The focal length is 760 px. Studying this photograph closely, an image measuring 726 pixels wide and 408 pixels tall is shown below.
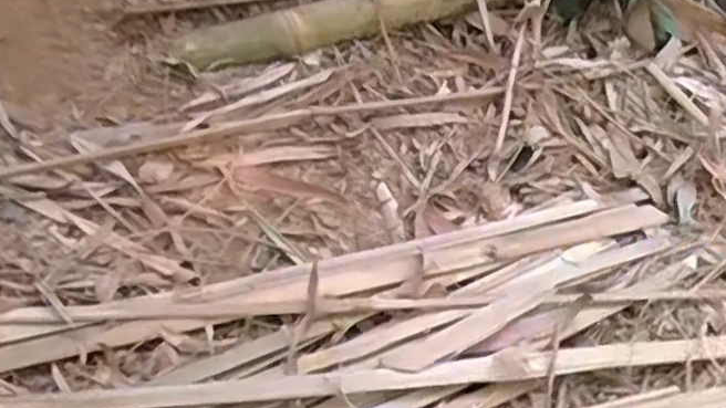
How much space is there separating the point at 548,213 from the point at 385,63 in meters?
0.328

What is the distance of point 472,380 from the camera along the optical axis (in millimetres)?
780

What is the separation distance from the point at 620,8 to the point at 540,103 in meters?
0.225

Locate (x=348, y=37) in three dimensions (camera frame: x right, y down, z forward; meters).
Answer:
(-0.020, -0.242, 1.104)

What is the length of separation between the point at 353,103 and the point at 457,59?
0.619 feet

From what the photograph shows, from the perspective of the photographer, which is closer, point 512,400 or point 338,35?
point 512,400

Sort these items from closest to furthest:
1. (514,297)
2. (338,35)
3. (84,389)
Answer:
(84,389), (514,297), (338,35)

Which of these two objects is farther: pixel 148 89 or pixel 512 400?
pixel 148 89

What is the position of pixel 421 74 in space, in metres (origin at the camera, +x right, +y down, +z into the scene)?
(0.087, -0.192, 1.115)

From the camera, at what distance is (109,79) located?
3.333ft

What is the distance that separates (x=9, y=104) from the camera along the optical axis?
3.157ft

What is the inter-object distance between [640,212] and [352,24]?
1.600ft

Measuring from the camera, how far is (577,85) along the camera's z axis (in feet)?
3.694

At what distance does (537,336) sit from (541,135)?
0.370 m

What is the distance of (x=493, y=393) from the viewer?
786 millimetres

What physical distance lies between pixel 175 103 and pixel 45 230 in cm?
24.0

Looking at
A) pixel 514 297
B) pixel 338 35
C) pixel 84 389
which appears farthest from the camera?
pixel 338 35

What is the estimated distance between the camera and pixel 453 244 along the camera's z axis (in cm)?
93.1

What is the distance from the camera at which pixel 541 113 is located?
1.096 meters

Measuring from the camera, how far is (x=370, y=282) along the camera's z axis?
0.855m

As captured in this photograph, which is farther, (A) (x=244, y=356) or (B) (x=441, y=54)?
(B) (x=441, y=54)

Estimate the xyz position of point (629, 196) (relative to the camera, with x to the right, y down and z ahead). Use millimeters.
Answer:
(371, -11, 1020)

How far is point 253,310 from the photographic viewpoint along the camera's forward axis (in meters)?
0.826
